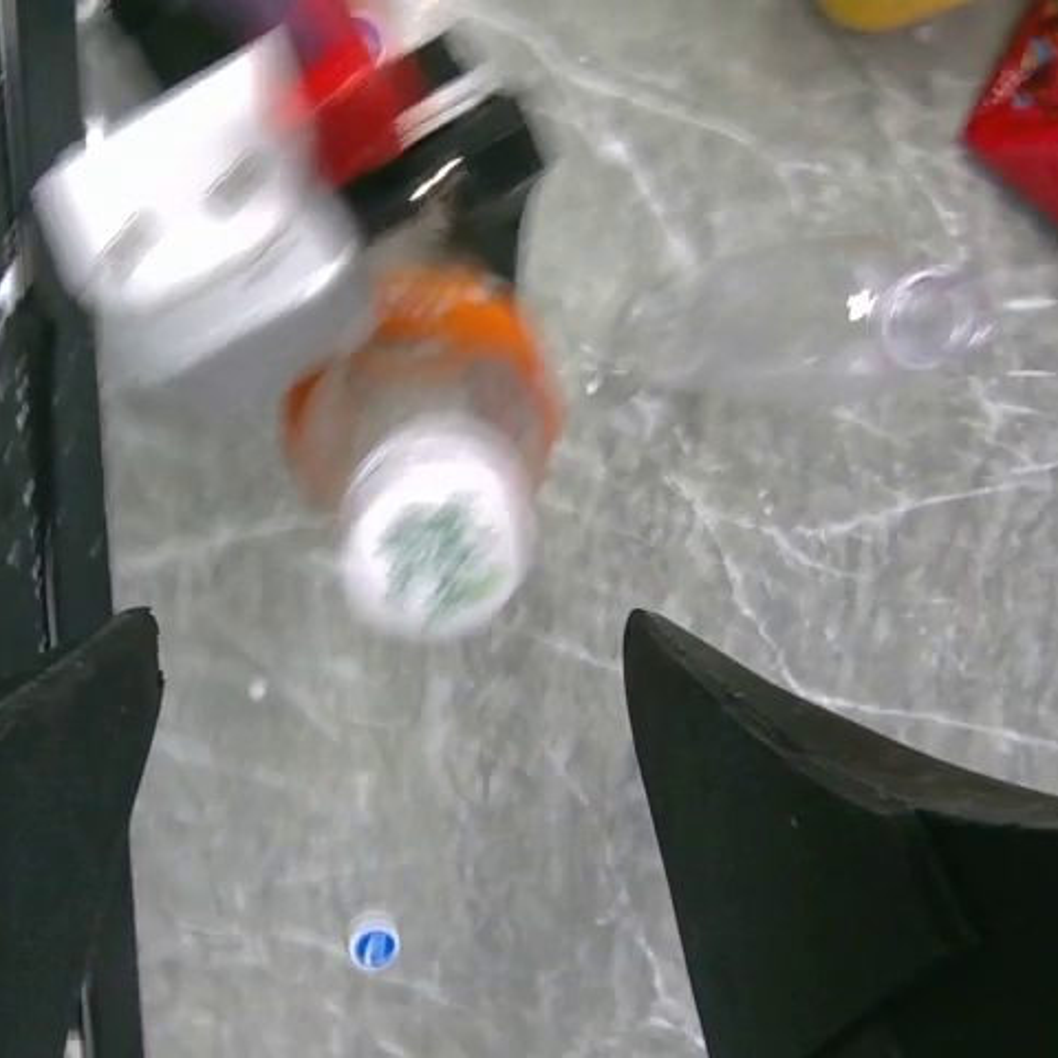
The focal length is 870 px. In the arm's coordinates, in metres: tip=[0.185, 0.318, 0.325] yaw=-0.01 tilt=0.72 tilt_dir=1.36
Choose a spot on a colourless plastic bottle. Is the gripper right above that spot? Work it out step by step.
Colourless plastic bottle: pixel (816, 320)
Spot straight below the gripper: (388, 631)
Gap right in the picture: about 0.170 m
Gap up in the picture: about 0.062 m
Picture right, in the arm's axes = (cos(yaw), sin(yaw)) = (cos(-0.01), sin(-0.01)) = (1.000, -0.010)
Picture up, in the arm's axes = (-sin(yaw), cos(yaw)) = (0.010, 1.000)
Move = gap right * picture right + gap up * picture up = 0.170 * (1.000, -0.010) + 0.062 * (0.010, 1.000) = (0.171, 0.060) m
Target = tip + move = (0.185, 0.318) + (0.171, 0.060) = (0.356, 0.378) m
Length of the move = sqrt(0.171^2 + 0.060^2) = 0.181 m
Lined up (within 0.02 m)? 0.181 >= 0.02, so no
